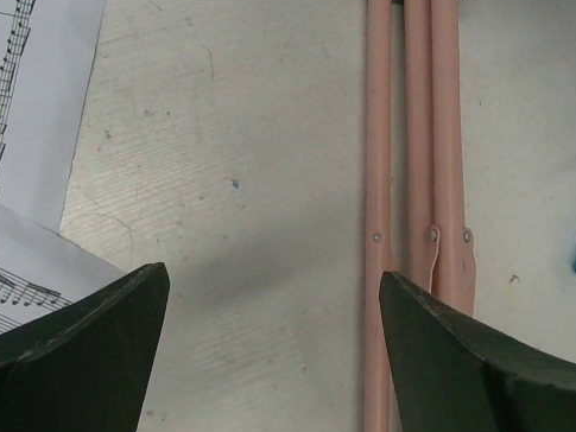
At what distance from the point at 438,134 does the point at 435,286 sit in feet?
0.255

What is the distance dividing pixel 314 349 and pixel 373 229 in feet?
0.254

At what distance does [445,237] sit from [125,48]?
196 millimetres

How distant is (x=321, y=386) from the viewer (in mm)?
270

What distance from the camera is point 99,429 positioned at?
0.325 feet

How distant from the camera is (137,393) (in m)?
0.123

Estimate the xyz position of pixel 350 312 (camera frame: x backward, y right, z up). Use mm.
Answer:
(-275, 37, -57)

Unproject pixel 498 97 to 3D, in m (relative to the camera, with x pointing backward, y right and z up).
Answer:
(-0.301, 0.136, 0.076)

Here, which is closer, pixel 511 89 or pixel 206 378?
pixel 206 378

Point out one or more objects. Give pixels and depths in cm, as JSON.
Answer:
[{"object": "legs", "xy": [415, 172], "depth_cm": 25.7}]

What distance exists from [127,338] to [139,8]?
204 mm

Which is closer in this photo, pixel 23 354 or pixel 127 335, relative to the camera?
pixel 23 354

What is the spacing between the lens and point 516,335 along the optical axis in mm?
299

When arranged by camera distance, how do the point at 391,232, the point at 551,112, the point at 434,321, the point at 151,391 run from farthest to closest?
1. the point at 551,112
2. the point at 391,232
3. the point at 151,391
4. the point at 434,321

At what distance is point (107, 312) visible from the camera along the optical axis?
10.3cm

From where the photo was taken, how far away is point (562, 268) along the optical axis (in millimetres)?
308

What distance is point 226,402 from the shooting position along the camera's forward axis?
0.258m

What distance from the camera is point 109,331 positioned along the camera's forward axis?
0.104 metres
